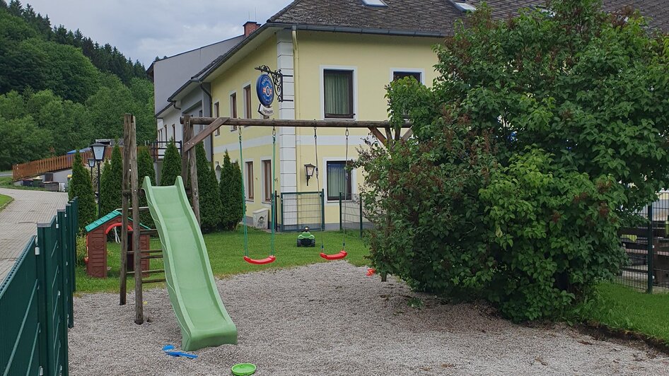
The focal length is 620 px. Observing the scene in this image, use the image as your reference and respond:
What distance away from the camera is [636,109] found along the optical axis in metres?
7.27

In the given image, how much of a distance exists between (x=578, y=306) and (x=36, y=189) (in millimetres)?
44950

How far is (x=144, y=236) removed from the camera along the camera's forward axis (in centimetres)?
1109

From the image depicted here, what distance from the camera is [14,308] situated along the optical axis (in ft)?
7.79

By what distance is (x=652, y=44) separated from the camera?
7.76 m

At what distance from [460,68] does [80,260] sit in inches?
334

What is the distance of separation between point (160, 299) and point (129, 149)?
99.3 inches

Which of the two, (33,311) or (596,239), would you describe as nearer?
(33,311)

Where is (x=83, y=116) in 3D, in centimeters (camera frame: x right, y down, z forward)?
(-2851, -816, 7106)

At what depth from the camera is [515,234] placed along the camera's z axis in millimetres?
7094

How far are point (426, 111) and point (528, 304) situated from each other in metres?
2.81

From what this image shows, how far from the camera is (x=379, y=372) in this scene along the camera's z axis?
18.8 feet

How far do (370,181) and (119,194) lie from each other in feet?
39.0

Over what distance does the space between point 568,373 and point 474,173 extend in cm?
240

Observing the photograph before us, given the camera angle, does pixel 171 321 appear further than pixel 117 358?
Yes

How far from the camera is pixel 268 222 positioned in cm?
2136

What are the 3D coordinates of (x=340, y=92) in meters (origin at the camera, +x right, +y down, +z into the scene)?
(0.20, -3.14, 20.47)

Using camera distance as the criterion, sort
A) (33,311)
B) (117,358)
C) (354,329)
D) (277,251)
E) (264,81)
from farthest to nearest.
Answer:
(264,81)
(277,251)
(354,329)
(117,358)
(33,311)

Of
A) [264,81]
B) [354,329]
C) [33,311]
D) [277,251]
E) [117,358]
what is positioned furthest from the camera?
[264,81]

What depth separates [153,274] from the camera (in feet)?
39.2

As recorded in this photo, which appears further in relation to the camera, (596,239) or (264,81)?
(264,81)

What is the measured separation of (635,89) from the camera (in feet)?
23.3

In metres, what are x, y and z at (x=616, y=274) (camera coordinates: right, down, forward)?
(3.56, 1.09, 7.90)
